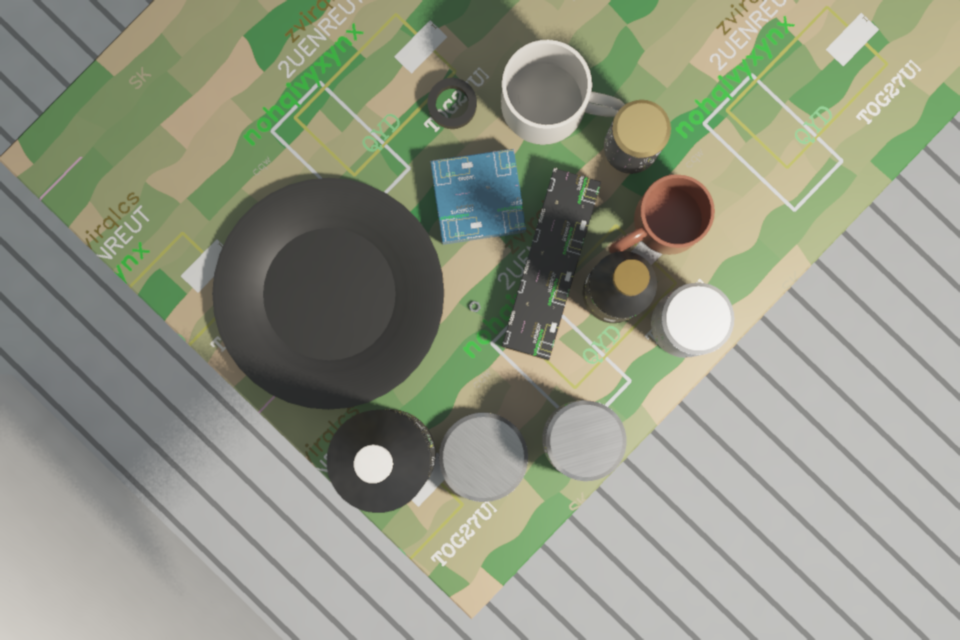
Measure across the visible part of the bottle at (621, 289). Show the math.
Actual size ~ 5.7 cm
Endpoints: (597, 265), (642, 310)
Size in the image = sqrt((642 - 597)**2 + (310 - 265)**2) = 64 px
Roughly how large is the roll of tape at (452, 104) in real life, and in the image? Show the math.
Actual size ~ 4.9 cm
Endpoints: (452, 78), (452, 128)
Size in the image = 128 - 78 = 50 px
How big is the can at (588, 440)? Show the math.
Actual size ~ 7.7 cm
Endpoints: (542, 440), (626, 440)
Size in the image = 626 - 542 = 84 px
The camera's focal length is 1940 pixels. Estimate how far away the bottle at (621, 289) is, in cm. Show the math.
Depth = focal length * actual size / size in the image = 1940 * 5.7 / 64 = 172.8 cm
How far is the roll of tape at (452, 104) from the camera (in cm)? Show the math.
Depth = focal length * actual size / size in the image = 1940 * 4.9 / 50 = 190.1 cm
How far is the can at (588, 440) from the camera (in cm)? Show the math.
Depth = focal length * actual size / size in the image = 1940 * 7.7 / 84 = 177.8 cm
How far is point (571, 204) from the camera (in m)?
1.856
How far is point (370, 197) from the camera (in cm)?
188.1
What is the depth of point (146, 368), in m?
2.804
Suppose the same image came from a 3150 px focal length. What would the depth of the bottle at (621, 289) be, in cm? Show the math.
Depth = focal length * actual size / size in the image = 3150 * 5.7 / 64 = 280.5 cm
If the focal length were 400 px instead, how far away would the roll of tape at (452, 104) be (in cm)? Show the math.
Depth = focal length * actual size / size in the image = 400 * 4.9 / 50 = 39.2 cm
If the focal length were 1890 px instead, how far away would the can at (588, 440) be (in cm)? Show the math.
Depth = focal length * actual size / size in the image = 1890 * 7.7 / 84 = 173.2 cm
